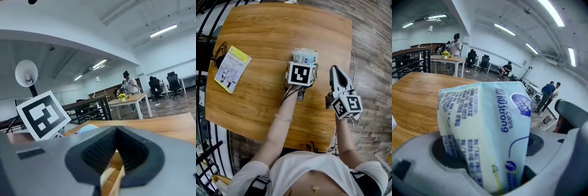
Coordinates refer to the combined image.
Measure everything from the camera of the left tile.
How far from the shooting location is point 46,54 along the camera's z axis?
3517 mm

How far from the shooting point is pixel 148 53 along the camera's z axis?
3.668m

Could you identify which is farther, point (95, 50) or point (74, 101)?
point (74, 101)

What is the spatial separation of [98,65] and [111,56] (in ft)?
7.672

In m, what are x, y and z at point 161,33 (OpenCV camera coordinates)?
(2.989, -3.127, 2.473)

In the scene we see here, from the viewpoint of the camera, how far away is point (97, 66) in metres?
4.992

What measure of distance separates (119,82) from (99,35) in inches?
155.16

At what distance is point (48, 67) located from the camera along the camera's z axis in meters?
4.830

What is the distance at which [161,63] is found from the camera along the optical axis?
3338mm

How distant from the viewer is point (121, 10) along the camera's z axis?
1.636 m

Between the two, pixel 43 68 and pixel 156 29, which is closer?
pixel 156 29

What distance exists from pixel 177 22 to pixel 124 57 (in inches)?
131.25

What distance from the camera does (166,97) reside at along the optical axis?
10.461ft

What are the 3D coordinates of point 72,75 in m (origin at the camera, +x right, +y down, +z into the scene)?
(-2.165, -1.758, 6.572)

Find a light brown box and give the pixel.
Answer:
[110, 181]

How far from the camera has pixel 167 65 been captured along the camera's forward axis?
3.172 m

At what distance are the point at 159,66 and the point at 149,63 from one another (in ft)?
1.941

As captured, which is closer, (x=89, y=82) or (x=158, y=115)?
(x=158, y=115)
